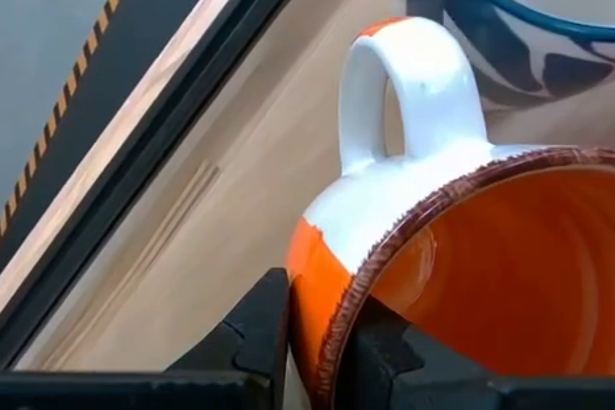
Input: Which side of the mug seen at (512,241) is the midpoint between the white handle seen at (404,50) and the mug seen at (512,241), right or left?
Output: Left
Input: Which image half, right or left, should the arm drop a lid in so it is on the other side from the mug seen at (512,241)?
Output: Left
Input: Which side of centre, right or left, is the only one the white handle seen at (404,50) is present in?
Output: Right
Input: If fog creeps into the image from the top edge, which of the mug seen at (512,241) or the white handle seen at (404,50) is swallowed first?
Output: The white handle
